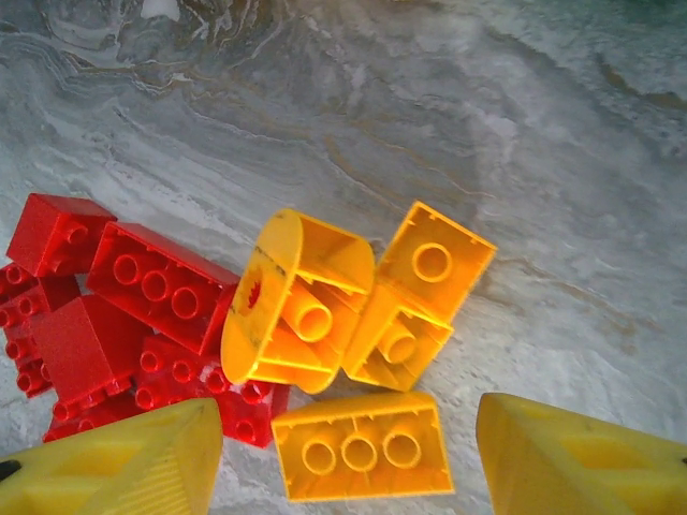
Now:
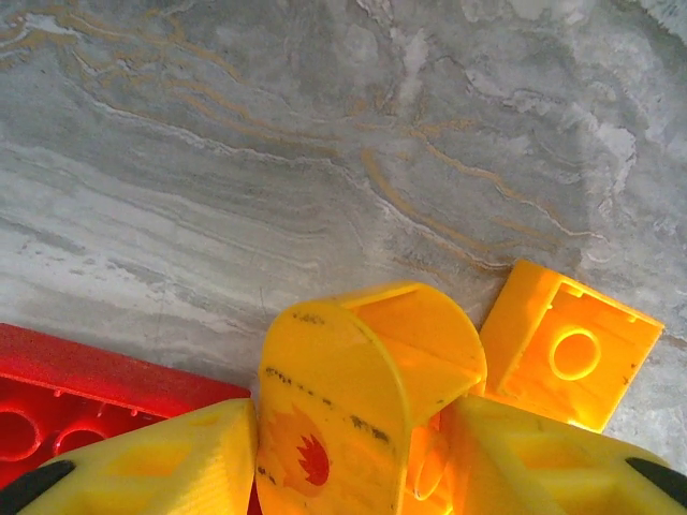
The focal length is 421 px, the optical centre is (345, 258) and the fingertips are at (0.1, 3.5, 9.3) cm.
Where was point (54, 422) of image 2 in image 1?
[145, 266]
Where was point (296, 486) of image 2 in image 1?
[242, 312]
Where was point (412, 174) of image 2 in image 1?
[354, 149]
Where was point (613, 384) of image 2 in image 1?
[460, 288]
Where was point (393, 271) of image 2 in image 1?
[339, 212]
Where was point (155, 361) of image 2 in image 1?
[202, 256]
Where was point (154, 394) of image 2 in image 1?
[194, 261]
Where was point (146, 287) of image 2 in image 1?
[204, 212]
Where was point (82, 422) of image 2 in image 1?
[157, 268]
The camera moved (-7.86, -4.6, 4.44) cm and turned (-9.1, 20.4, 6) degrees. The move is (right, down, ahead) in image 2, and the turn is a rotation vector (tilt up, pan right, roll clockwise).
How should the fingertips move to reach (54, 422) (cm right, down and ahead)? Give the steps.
Same point in image 1: (145, 266)
Lens distortion: small
Corrected for the turn = (145, 266) rotated by (9.1, -20.4, -6) degrees = (-92, 227)
Disparity in y = 227 - 422 = -195 px
Pixels from centre = 227 - 258 = -31 px
Depth = (focal length * move down - pixels from centre * move ahead) / disparity = (421 * (-4.6) - (-31) * 4.44) / (-195) = (-1936.6 - (-137.64)) / (-195) = -1798.96 / (-195) = 9.2 cm
Right of the camera: about -6.5 cm
Down from the camera: about 3.7 cm
Offset = (right, down, depth) - fingertips = (-6.5, 3.7, 9.2) - (0.1, 3.5, 9.3) = (-6.6, 0.2, -0.1) cm
Would closing now pinch that exact spot? no
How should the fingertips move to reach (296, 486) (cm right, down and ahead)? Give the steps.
Same point in image 1: (242, 312)
Lens distortion: small
Corrected for the turn = (242, 312) rotated by (9.1, -20.4, -6) degrees = (66, 269)
Disparity in x = 66 - 296 = -230 px
Pixels from centre = 66 - 345 = -279 px
Depth = (focal length * move right - pixels from centre * move ahead) / disparity = (421 * (-7.86) - (-279) * 4.44) / (-230) = (-3309.06 - (-1238.76)) / (-230) = -2070.3 / (-230) = 9.0 cm
Right of the camera = (x - centre x) * depth / focal length = (296 - 345) * 9.0 / 421 = -1.0 cm
Down from the camera = (y - centre y) * depth / focal length = (486 - 258) * 9.0 / 421 = 4.9 cm
Offset = (right, down, depth) - fingertips = (-1.0, 4.9, 9.0) - (0.1, 3.5, 9.3) = (-1.1, 1.4, -0.3) cm
Would closing now pinch that exact spot? maybe
